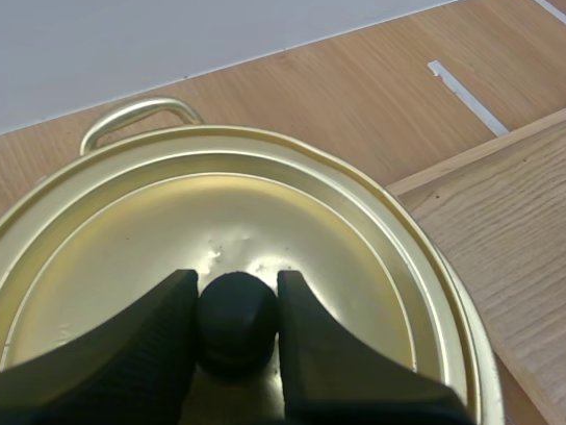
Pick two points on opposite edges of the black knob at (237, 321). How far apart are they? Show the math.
True size ~ 2.8 cm
Endpoints: (237, 272), (237, 376)
Apparent size = 376 - 272 = 104 px
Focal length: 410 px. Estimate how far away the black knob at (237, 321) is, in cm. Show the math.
Depth = focal length * true size / apparent size = 410 * 2.8 / 104 = 11.0 cm
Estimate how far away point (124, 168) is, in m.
0.139
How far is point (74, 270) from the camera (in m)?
0.126
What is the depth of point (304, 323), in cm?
8.5
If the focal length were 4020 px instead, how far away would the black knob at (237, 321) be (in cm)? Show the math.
Depth = focal length * true size / apparent size = 4020 * 2.8 / 104 = 108.2 cm
